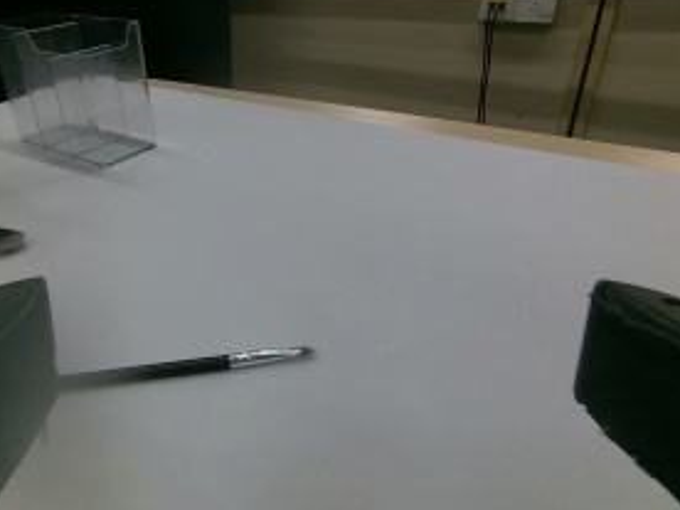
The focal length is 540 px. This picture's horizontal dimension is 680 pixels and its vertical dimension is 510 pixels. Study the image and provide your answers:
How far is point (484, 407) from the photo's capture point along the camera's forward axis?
0.21 meters

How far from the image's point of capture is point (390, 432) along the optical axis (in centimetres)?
19.6

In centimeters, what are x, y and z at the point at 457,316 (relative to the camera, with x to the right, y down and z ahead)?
(5.2, 2.8, 25.5)

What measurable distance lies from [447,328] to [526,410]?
5.1 centimetres

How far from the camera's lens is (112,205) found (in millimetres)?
346

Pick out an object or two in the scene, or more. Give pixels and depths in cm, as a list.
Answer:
- thin brush (213, 363): 21.8 cm
- organizer (77, 82): 36.8 cm

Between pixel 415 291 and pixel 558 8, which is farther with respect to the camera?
pixel 558 8

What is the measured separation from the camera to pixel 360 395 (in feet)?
0.69

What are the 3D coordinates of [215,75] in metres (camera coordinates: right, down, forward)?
(-0.352, -0.507, 1.476)

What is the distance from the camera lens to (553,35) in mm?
1363

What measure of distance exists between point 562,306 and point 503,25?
4.295 feet

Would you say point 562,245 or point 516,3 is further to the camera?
point 516,3

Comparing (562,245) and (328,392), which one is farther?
(562,245)

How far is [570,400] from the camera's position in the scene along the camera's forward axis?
8.38 inches

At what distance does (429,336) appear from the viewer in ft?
0.79

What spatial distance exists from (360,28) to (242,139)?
3.989 feet

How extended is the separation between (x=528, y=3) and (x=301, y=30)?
2.042ft

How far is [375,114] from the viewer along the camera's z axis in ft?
1.86
